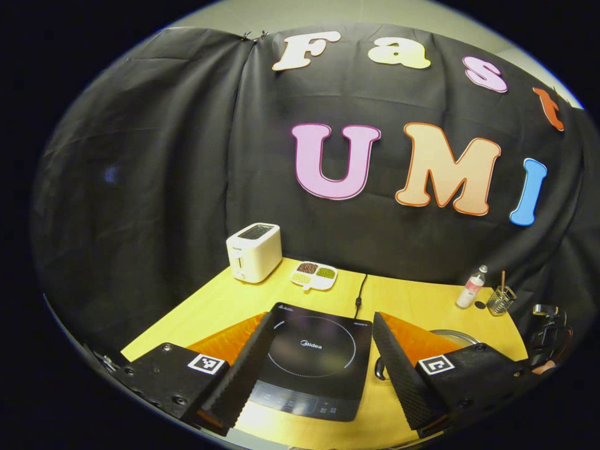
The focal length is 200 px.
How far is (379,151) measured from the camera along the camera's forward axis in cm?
54.1

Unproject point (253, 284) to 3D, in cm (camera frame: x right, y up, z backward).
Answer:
(-16.0, -22.4, -63.1)

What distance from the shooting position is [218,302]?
0.525m

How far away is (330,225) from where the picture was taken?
2.237ft

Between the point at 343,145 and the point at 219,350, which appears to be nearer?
the point at 219,350

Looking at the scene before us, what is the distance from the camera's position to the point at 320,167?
63.5 centimetres

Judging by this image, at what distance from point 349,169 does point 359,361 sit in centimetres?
59.9

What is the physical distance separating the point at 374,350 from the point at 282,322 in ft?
0.766

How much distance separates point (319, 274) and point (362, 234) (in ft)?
0.710

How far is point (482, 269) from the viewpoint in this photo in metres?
0.388

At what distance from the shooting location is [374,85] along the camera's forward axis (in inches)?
18.23

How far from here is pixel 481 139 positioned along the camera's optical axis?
357 mm

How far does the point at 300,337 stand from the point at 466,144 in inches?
29.57

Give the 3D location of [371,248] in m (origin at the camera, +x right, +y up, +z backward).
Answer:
(0.246, -0.092, -0.652)

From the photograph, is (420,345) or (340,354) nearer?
(420,345)

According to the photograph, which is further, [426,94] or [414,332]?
[426,94]

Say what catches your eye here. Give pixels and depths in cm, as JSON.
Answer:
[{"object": "cooktop", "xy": [315, 353], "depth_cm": 33.1}, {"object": "white toaster", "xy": [254, 252], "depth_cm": 58.7}]

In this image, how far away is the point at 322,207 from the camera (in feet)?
2.212
